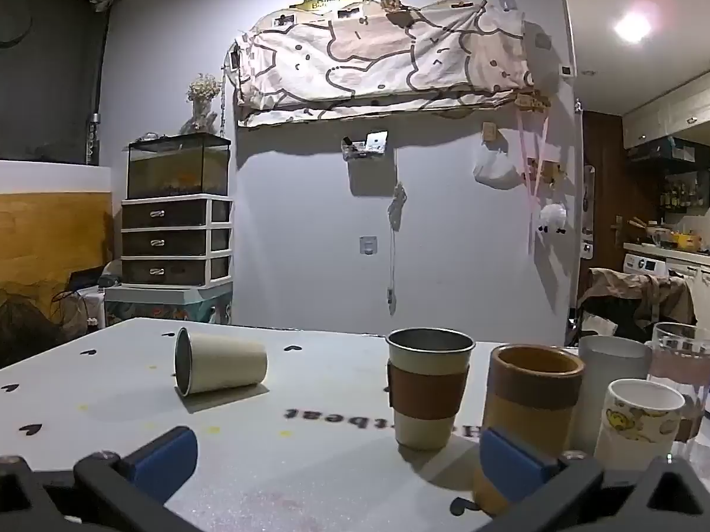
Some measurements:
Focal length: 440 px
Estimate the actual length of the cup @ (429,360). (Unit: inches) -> 4.6 in.
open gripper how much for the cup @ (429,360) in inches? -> 2.6 in.
